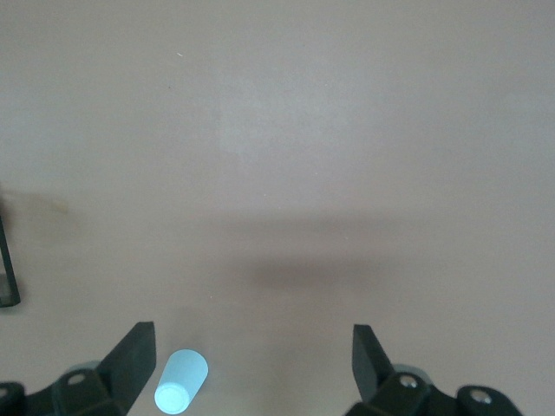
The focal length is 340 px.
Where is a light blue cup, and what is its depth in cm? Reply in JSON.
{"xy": [186, 372], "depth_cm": 55.8}
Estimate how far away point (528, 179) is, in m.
0.537
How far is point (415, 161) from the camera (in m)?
0.539
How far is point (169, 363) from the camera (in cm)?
58.5
